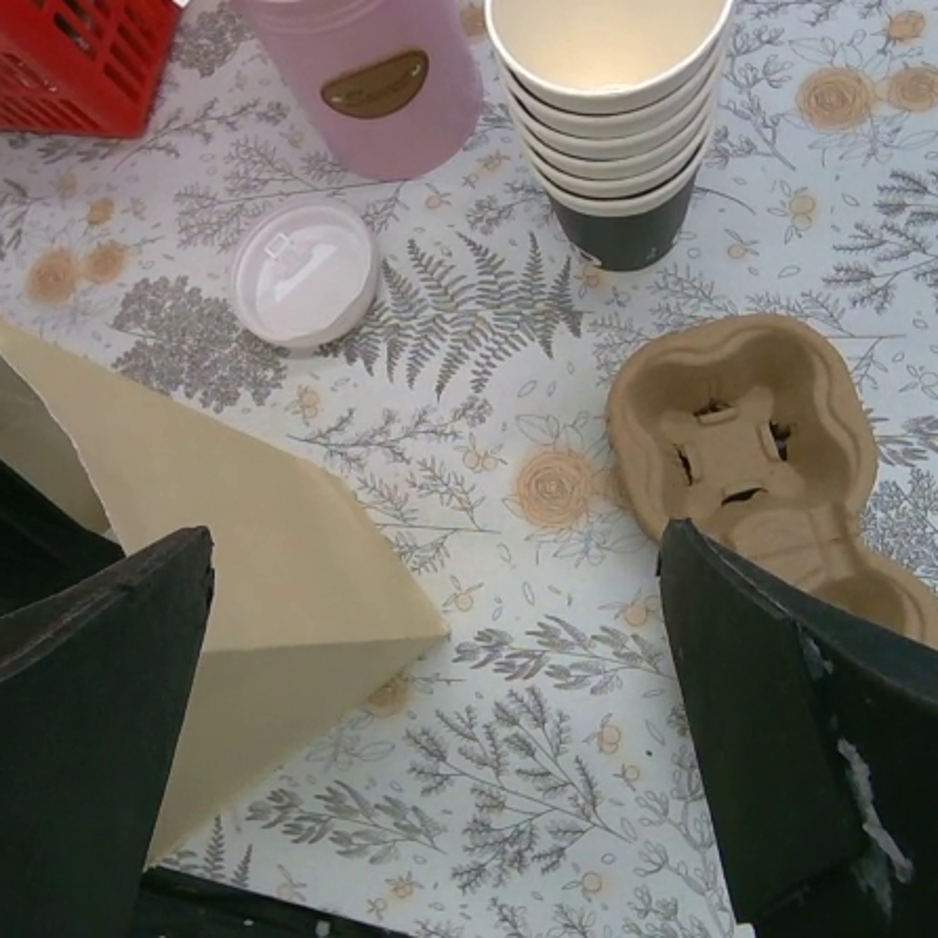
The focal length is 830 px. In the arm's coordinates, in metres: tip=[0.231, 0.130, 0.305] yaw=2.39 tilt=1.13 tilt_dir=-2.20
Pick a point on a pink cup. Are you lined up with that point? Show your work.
Pink cup: pixel (373, 55)
Going straight down, the gripper lands at: (584, 615)
Offset right in the image ≈ -0.082 m
Offset up in the image ≈ 0.262 m
Image right, in the arm's axes = (cos(yaw), sin(yaw)) = (cos(2.39), sin(2.39)) = (-0.731, 0.683)
Image up, in the arm's axes = (-sin(yaw), cos(yaw)) = (-0.683, -0.731)
Move = offset right × image right + offset up × image up = -0.082 × (-0.731, 0.683) + 0.262 × (-0.683, -0.731) = (-0.119, -0.248) m
Goal = tip + move = (0.231, 0.130) + (-0.119, -0.248) = (0.112, -0.118) m
Distance to move = √((-0.119)² + (-0.248)²) = 0.275 m
Lined up (within 0.02 m)? 0.275 ≥ 0.02, so no
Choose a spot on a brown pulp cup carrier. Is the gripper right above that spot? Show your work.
Brown pulp cup carrier: pixel (743, 438)
Going straight down, the gripper lands at: (584, 615)
Offset right in the image ≈ 0.081 m
Offset up in the image ≈ 0.083 m
Image right, in the arm's axes = (cos(yaw), sin(yaw)) = (cos(2.39), sin(2.39)) = (-0.731, 0.683)
Image up, in the arm's axes = (-sin(yaw), cos(yaw)) = (-0.683, -0.731)
Move = offset right × image right + offset up × image up = 0.081 × (-0.731, 0.683) + 0.083 × (-0.683, -0.731) = (-0.116, -0.005) m
Goal = tip + move = (0.231, 0.130) + (-0.116, -0.005) = (0.115, 0.125) m
Distance to move = √((-0.116)² + (-0.005)²) = 0.116 m
Lined up (within 0.02 m)? 0.116 ≥ 0.02, so no
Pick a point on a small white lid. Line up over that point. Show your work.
Small white lid: pixel (308, 263)
Going straight down, the gripper lands at: (584, 615)
Offset right in the image ≈ -0.156 m
Offset up in the image ≈ 0.206 m
Image right, in the arm's axes = (cos(yaw), sin(yaw)) = (cos(2.39), sin(2.39)) = (-0.731, 0.683)
Image up, in the arm's axes = (-sin(yaw), cos(yaw)) = (-0.683, -0.731)
Move = offset right × image right + offset up × image up = -0.156 × (-0.731, 0.683) + 0.206 × (-0.683, -0.731) = (-0.027, -0.257) m
Goal = tip + move = (0.231, 0.130) + (-0.027, -0.257) = (0.204, -0.127) m
Distance to move = √((-0.027)² + (-0.257)²) = 0.258 m
Lined up before moving (within 0.02 m)? 0.258 ≥ 0.02, so no
